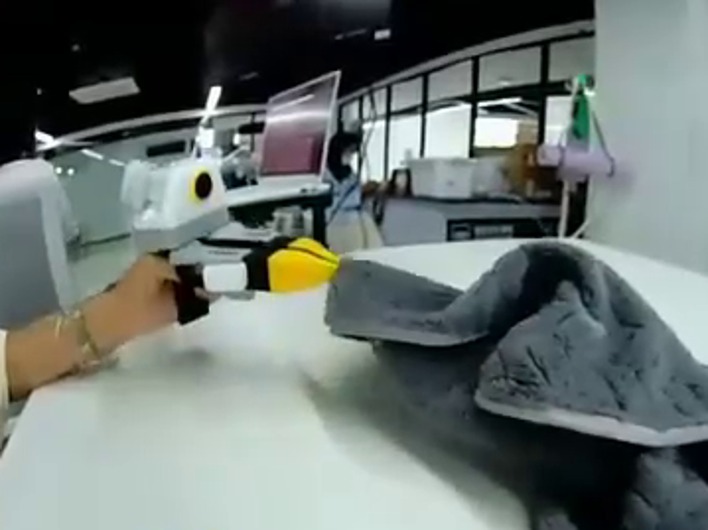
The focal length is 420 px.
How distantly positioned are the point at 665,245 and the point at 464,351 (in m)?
2.63

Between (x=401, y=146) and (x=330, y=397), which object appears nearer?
(x=330, y=397)

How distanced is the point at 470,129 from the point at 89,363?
470.0 centimetres

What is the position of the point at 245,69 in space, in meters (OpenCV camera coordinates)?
(-0.284, -0.492, 0.939)

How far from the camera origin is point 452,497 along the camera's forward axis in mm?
182

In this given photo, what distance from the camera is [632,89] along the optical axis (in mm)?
2142

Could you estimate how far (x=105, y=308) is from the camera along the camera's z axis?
1.095 feet

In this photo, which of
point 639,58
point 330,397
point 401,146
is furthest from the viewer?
point 401,146

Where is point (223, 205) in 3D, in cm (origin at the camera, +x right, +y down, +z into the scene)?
(-11.6, -5.6, 35.7)

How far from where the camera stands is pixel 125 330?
0.34 meters

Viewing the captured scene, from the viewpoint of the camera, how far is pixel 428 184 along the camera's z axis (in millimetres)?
2416

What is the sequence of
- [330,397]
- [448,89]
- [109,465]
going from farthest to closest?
[448,89] → [330,397] → [109,465]

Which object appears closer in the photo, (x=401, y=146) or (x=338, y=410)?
(x=338, y=410)

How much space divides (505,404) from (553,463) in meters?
0.05

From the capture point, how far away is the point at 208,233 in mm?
344

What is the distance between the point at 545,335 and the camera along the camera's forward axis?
174 mm

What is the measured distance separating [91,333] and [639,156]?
9.337ft

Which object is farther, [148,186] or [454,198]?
[454,198]

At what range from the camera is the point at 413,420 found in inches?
10.05

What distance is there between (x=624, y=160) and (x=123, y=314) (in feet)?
9.27

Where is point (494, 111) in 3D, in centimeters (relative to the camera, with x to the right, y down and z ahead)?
(140.7, -172.9, 415.2)

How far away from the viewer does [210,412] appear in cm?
27.8

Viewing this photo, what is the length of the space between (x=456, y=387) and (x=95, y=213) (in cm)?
602.5
